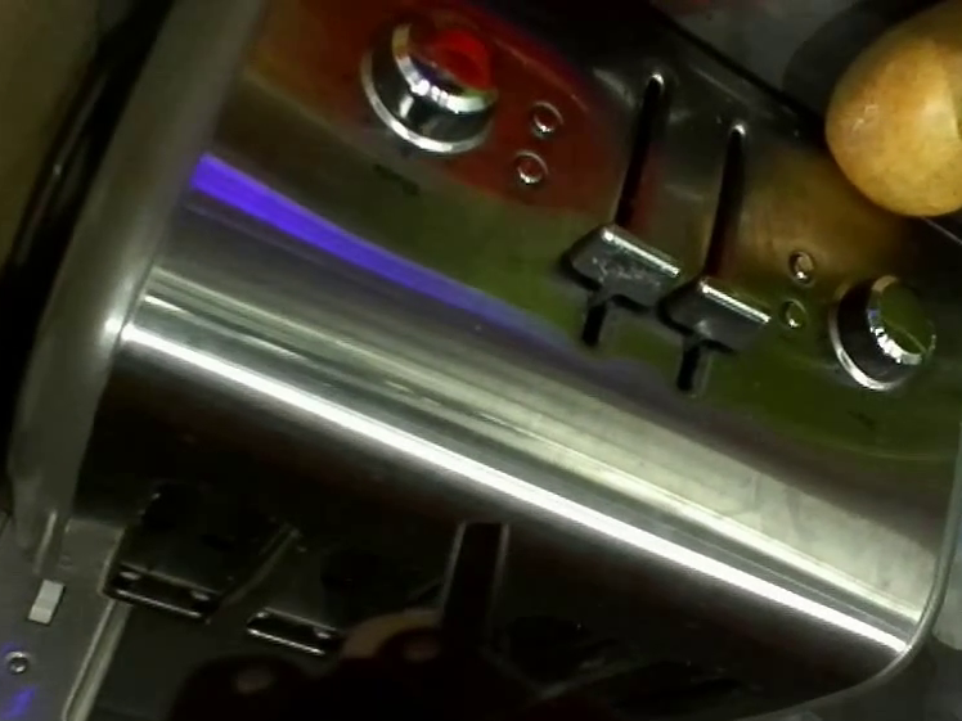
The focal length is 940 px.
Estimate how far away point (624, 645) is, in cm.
31.8
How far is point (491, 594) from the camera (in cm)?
13.4
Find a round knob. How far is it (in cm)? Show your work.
Position in the image: (430, 91)
Endpoints: (361, 83), (496, 95)
Size in pixels = sqrt((496 - 361)**2 + (95 - 83)**2) = 136 px
Physical size ~ 3.6 cm
Distance = focal length * physical size / size in pixels = 940 * 3.6 / 136 = 24.9 cm
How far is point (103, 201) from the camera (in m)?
0.232
